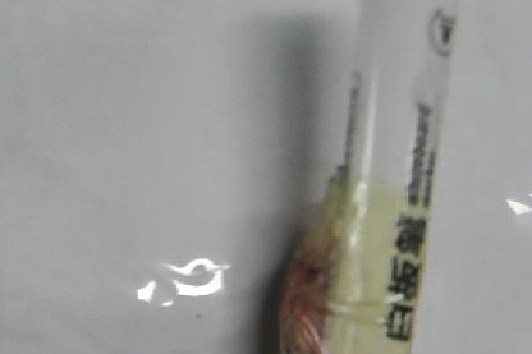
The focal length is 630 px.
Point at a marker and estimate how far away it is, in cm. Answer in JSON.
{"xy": [348, 311], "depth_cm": 9.0}
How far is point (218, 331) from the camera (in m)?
0.112
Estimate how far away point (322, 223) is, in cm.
9.4
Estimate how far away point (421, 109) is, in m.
0.087
